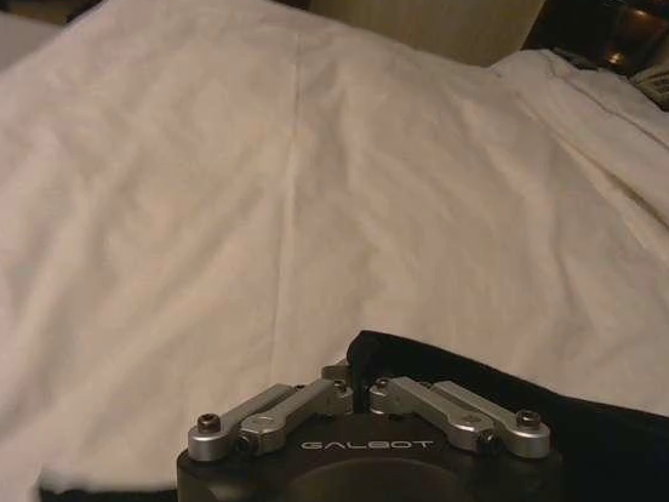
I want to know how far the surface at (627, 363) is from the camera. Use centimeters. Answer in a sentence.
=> From where the picture was taken, the surface at (627, 363) is about 52.2 cm away.
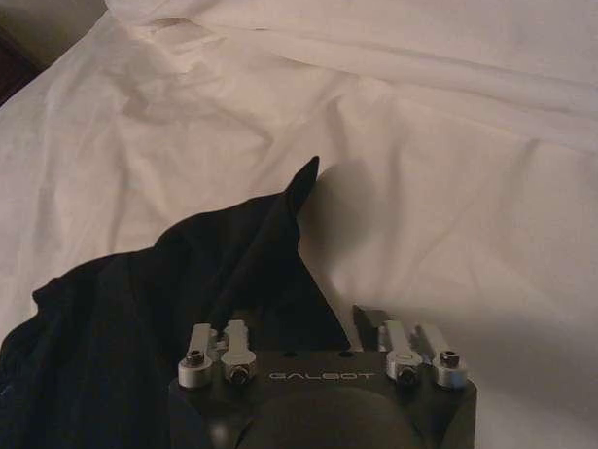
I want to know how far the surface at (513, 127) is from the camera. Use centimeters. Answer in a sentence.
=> From where the picture was taken, the surface at (513, 127) is about 21.7 cm away.
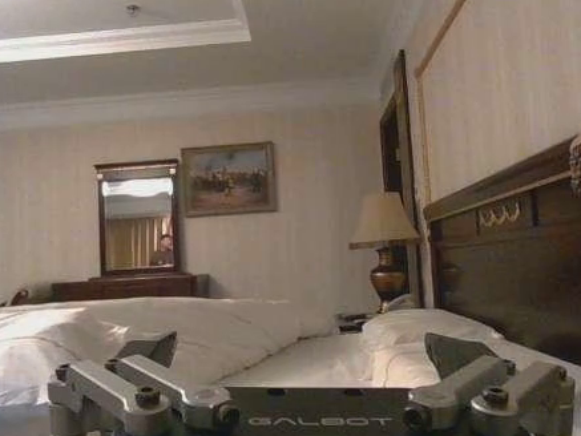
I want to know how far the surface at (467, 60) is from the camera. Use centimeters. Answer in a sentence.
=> From where the picture was taken, the surface at (467, 60) is about 206.4 cm away.
